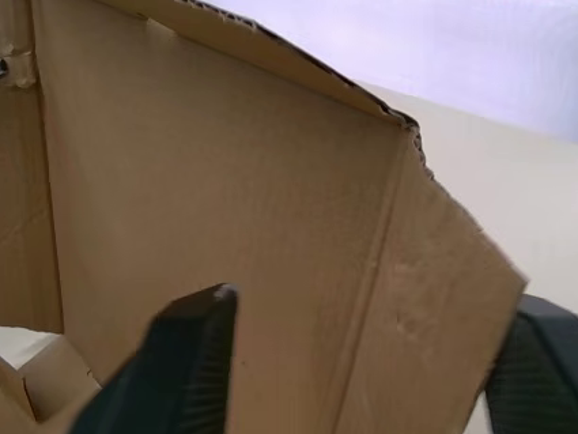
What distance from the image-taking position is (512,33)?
646 millimetres

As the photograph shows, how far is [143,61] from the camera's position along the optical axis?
170 millimetres

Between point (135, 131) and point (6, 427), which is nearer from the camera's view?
point (135, 131)

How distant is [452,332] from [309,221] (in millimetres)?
57

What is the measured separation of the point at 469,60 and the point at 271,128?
2.089 ft

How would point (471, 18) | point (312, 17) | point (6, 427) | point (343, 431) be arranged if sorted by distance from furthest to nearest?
point (312, 17) → point (471, 18) → point (6, 427) → point (343, 431)

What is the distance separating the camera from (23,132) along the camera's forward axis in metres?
0.24

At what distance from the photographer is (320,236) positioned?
13.1cm

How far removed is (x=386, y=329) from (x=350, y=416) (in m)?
0.03

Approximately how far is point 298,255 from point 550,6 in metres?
0.61

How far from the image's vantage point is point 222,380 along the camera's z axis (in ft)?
0.28

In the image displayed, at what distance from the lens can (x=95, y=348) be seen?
0.26 meters

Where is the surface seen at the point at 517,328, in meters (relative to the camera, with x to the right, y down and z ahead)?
(0.034, 0.016, 0.075)

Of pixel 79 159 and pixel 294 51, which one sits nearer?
pixel 294 51

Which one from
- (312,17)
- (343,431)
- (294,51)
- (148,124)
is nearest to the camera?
(294,51)

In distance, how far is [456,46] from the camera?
70.1 cm

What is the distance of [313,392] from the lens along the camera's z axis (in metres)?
0.14

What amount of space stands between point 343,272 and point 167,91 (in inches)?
3.15

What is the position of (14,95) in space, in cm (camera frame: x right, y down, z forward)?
(-11.5, -5.1, 23.0)

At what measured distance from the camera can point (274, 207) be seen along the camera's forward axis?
0.467 ft

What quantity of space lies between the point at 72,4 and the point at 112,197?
0.07m

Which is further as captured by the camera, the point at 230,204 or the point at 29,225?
the point at 29,225

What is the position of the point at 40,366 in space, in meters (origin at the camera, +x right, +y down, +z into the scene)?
(-0.133, 0.080, 0.284)
